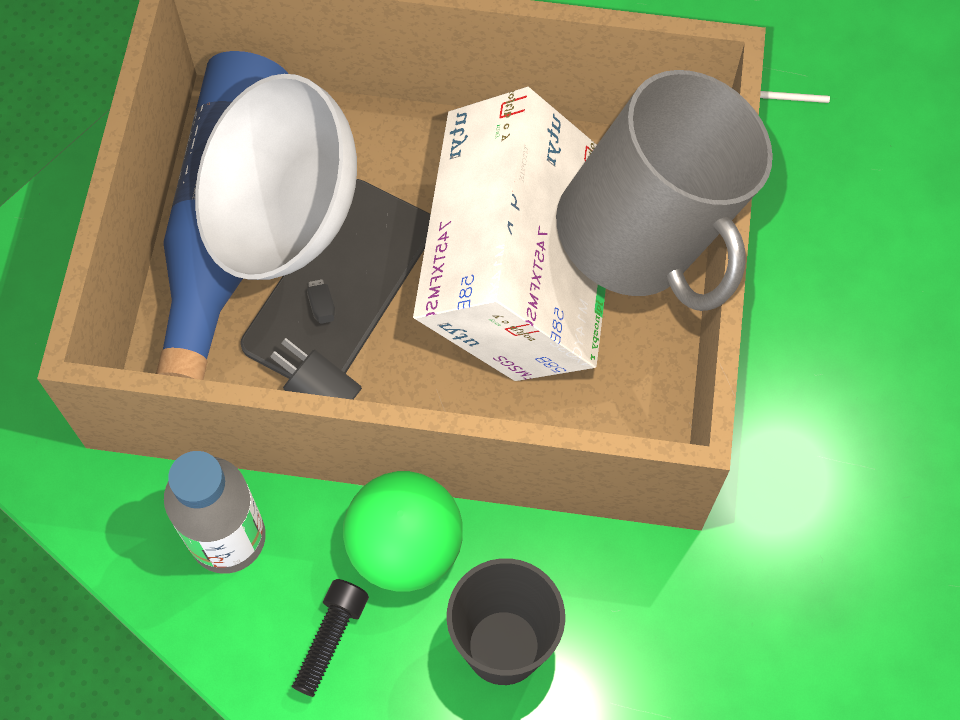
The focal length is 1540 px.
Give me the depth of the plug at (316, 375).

97.5 cm.

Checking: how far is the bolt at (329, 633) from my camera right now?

93.4 cm.

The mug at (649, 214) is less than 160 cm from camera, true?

Yep.

